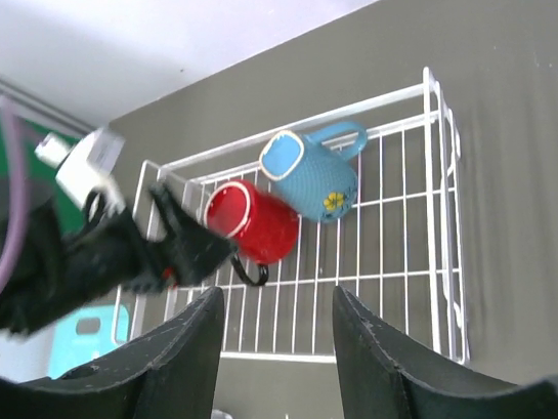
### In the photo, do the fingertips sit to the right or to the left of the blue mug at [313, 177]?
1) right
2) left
2) left

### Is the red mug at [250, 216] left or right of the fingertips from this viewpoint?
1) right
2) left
2) left

